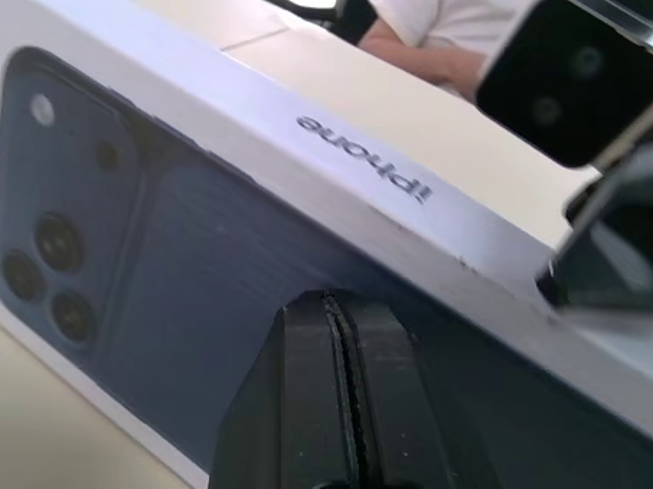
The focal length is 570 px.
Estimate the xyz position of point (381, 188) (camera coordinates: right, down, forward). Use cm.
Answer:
(0.9, -1.0, 10.2)

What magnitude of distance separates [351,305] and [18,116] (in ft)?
0.286

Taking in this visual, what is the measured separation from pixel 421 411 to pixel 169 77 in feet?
0.244

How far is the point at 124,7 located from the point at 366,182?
0.228 feet

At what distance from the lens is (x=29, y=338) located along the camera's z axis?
0.484 ft

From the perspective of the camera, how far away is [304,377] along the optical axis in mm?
68

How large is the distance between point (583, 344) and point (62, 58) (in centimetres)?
10.9

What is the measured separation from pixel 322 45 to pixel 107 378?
45.2 centimetres

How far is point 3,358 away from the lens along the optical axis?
0.146 meters

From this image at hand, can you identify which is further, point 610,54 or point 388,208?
point 610,54

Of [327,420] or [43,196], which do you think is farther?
[43,196]

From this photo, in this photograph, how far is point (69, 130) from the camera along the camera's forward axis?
11.6cm

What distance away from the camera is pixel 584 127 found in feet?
0.538

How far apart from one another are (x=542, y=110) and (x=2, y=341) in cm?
16.5

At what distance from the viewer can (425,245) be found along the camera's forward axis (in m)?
0.097

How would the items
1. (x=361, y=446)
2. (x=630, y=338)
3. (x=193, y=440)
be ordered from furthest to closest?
(x=193, y=440) → (x=630, y=338) → (x=361, y=446)

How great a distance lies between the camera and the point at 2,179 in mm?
130

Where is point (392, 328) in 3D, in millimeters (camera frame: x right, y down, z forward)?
(9, 12, 81)

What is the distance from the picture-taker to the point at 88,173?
118mm

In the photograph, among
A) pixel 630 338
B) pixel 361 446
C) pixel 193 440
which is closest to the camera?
pixel 361 446

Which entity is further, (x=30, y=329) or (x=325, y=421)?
(x=30, y=329)

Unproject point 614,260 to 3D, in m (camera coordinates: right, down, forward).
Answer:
(0.045, 0.003, 0.092)

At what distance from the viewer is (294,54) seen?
0.479 metres
